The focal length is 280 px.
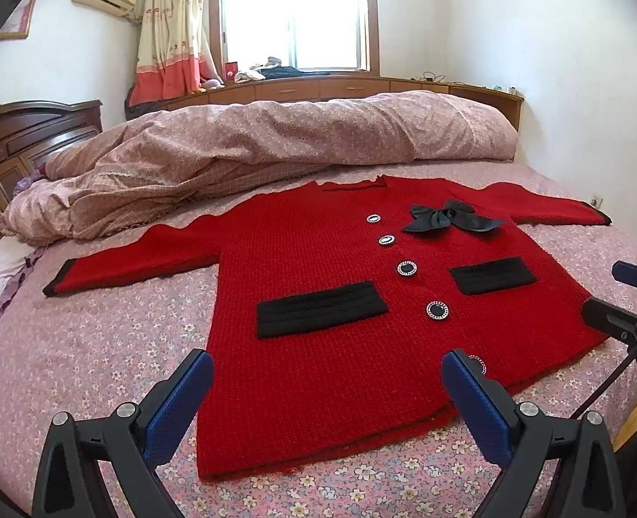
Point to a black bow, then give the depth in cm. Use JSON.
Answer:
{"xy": [449, 220], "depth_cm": 38.5}

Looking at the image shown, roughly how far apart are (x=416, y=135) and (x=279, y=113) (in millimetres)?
342

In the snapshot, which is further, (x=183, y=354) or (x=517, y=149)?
(x=517, y=149)

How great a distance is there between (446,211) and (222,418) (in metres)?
0.42

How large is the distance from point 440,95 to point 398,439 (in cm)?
104.5

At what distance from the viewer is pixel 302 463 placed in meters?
0.15

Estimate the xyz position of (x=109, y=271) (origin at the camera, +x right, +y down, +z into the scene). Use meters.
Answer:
(-0.330, 0.015, 0.341)

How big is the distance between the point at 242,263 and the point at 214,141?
327mm

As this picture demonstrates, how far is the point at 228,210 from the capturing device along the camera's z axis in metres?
0.49

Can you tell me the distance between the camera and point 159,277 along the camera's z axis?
13.39 inches

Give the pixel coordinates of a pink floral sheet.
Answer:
(82, 356)

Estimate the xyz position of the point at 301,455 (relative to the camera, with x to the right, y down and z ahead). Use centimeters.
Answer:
(-1.2, 13.1, 14.9)

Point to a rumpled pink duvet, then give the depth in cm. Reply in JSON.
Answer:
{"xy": [261, 146], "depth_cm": 50.9}

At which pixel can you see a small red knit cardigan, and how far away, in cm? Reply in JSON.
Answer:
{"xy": [328, 352], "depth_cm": 21.7}

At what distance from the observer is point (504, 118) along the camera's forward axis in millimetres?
736

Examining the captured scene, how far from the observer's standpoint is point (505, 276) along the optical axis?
265mm

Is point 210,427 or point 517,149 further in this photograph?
point 517,149

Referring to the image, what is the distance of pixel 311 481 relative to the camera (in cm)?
13.7

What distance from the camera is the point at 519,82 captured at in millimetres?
1351

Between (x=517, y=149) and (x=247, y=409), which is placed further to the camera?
(x=517, y=149)

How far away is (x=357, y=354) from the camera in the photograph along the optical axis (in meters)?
0.21
